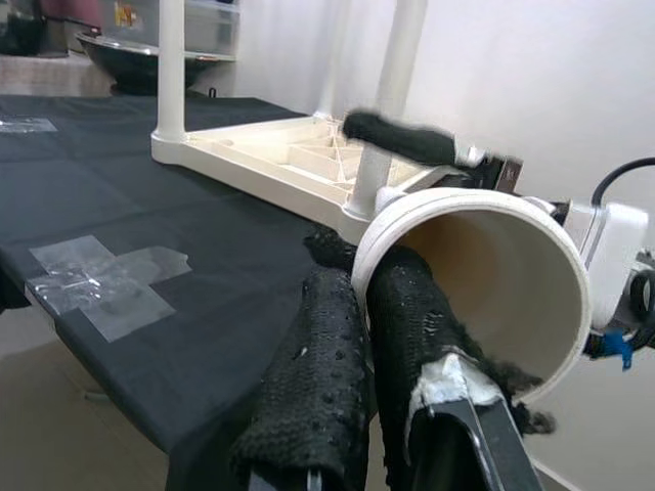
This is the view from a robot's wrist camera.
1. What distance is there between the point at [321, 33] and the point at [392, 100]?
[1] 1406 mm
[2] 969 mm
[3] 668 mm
[3] 668 mm
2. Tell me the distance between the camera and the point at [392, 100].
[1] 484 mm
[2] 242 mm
[1] 484 mm
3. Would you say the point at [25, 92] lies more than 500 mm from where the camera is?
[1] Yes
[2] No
[1] Yes
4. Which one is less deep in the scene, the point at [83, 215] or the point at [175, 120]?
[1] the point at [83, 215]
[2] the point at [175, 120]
[1] the point at [83, 215]
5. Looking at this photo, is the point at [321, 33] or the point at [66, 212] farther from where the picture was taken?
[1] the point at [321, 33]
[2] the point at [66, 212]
[1] the point at [321, 33]
